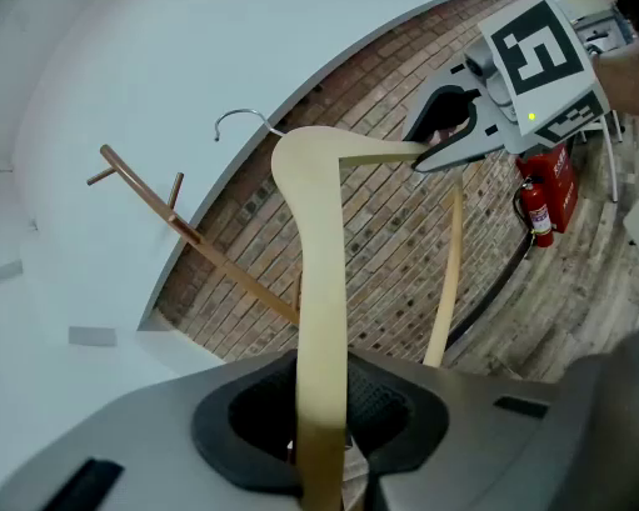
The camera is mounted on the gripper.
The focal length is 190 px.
farther object (the point at (221,103) | the point at (144,280)): the point at (144,280)
straight-line distance the point at (155,379) to the point at (388,210): 1166 millimeters
larger camera distance the point at (294,327) or the point at (363,189): the point at (294,327)
depth reading for the point at (135,264): 518 millimeters
the point at (135,264)–the point at (294,327) distance: 690 millimeters
the point at (155,379) camera range: 527 millimeters
depth of the point at (388,210): 699 millimeters
